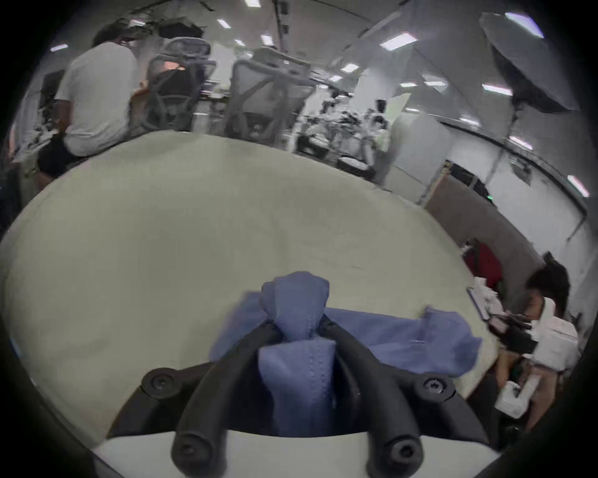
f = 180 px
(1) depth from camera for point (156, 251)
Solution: roughly 22.2 cm
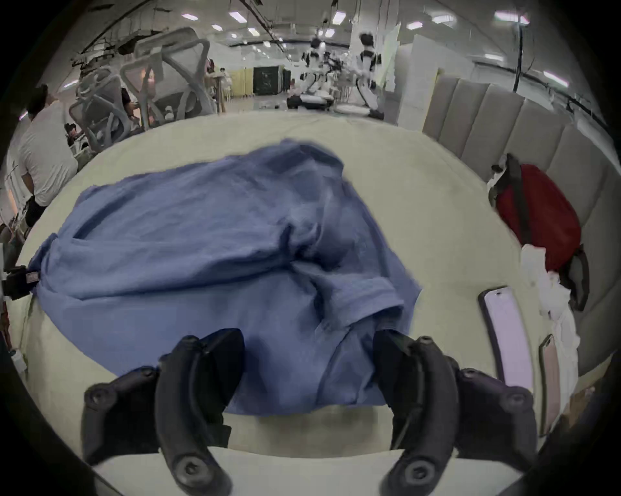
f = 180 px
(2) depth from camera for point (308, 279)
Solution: roughly 13.2 cm
